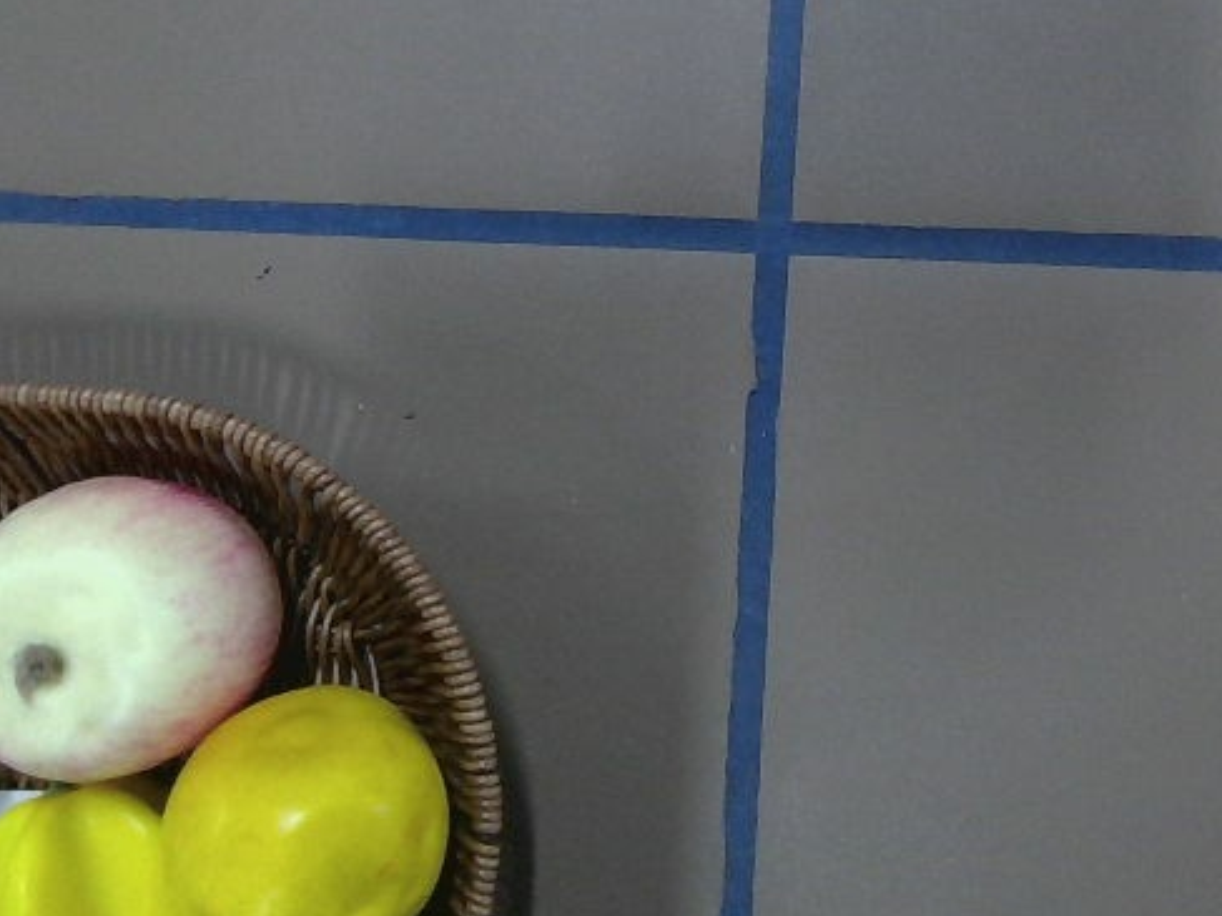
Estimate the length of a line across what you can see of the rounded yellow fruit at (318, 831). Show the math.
True size ≈ 6.8 cm
Endpoints: (164, 831), (447, 831)
Apparent size = 447 - 164 = 283 px
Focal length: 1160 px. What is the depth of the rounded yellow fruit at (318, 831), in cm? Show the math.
Distance = focal length * true size / apparent size = 1160 * 6.8 / 283 = 27.9 cm
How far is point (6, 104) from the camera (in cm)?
37.2
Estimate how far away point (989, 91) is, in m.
0.341
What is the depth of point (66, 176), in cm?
37.0
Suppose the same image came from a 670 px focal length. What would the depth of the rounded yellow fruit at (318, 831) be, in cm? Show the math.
Distance = focal length * true size / apparent size = 670 * 6.8 / 283 = 16.1 cm
